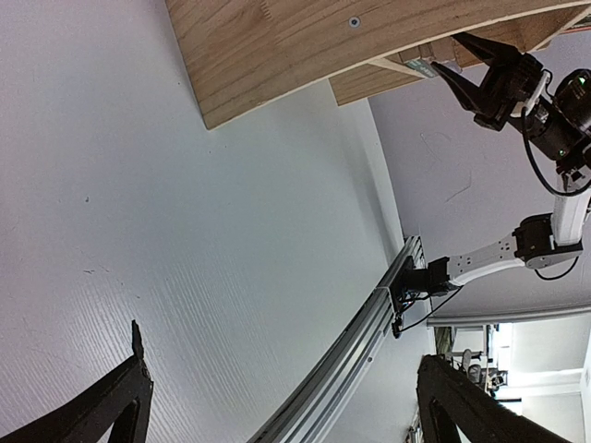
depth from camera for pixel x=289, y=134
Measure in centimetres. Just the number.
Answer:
49.3
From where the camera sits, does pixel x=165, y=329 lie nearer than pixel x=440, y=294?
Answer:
yes
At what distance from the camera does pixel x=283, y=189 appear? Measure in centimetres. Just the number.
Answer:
45.9
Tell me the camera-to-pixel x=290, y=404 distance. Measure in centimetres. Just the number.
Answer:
40.2
